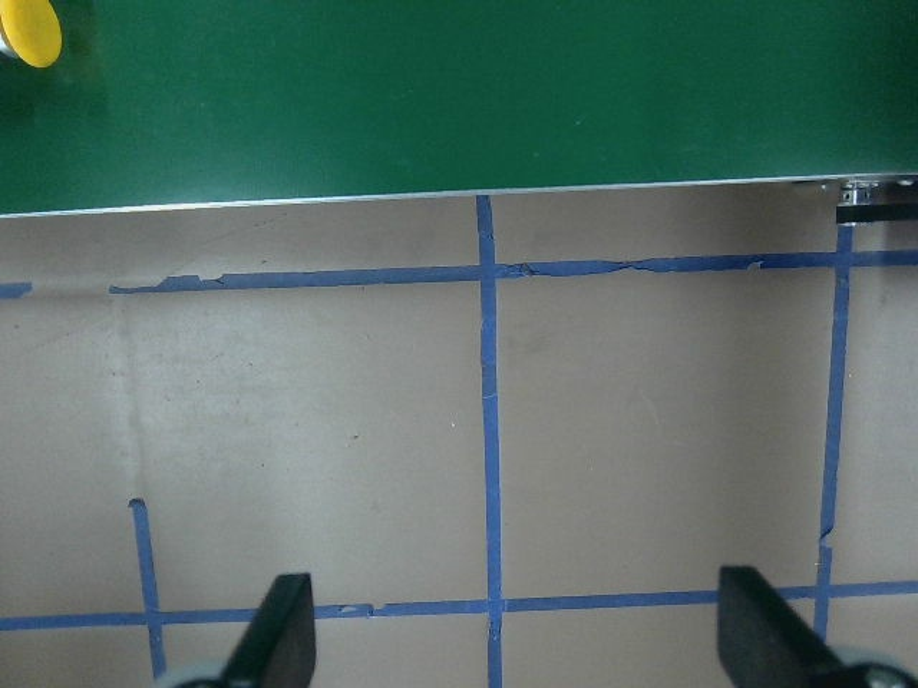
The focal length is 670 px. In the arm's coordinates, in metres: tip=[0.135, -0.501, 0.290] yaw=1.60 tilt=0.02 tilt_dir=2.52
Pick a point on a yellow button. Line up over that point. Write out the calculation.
Yellow button: pixel (30, 25)
Going straight down, the gripper lands at: (476, 387)
Gap right in the picture ≈ -0.217 m
Gap up in the picture ≈ 0.203 m
Picture right, in the arm's axes = (cos(yaw), sin(yaw)) = (cos(1.60), sin(1.60)) = (-0.029, 1.000)
Picture up, in the arm's axes = (-sin(yaw), cos(yaw)) = (-1.000, -0.029)
Move = gap right × picture right + gap up × picture up = -0.217 × (-0.029, 1.000) + 0.203 × (-1.000, -0.029) = (-0.197, -0.223) m
New position = tip + move = (0.135, -0.501) + (-0.197, -0.223) = (-0.062, -0.724) m
Distance to move = √((-0.197)² + (-0.223)²) = 0.298 m
Already lined up (within 0.02 m)? 0.298 ≥ 0.02, so no
